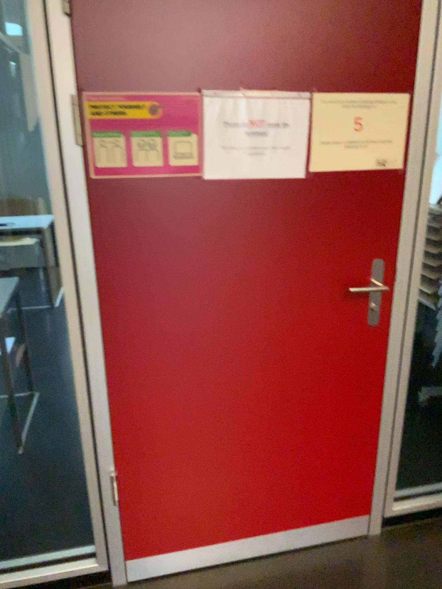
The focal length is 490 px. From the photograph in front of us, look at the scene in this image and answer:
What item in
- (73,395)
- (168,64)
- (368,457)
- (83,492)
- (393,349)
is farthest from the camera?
(73,395)

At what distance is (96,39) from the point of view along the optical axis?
122 cm

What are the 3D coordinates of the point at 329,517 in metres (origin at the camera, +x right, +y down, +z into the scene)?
(0.41, 0.87, 1.88)

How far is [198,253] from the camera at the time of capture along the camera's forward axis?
145 cm

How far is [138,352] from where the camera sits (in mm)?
1499

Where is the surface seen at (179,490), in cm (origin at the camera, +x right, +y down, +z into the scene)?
(-14, 69, 169)

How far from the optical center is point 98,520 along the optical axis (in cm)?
166

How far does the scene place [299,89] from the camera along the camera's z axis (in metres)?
1.36

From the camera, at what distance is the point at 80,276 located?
1396mm

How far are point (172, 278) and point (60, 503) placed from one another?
1293 millimetres

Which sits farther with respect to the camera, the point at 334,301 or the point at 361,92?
the point at 334,301

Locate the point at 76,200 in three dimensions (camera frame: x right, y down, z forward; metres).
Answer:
(-0.38, -0.23, 1.32)

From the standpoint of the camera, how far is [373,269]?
1593mm

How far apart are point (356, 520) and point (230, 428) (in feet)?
2.29

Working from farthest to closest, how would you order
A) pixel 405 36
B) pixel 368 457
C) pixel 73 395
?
pixel 73 395 → pixel 368 457 → pixel 405 36

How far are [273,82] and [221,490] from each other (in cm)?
133

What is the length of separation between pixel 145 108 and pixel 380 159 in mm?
705

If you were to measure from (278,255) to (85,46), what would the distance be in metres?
0.77

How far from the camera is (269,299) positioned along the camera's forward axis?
1.54 meters

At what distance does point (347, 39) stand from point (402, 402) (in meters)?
1.26

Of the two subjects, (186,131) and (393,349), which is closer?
(186,131)

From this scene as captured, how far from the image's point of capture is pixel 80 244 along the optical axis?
1.37m
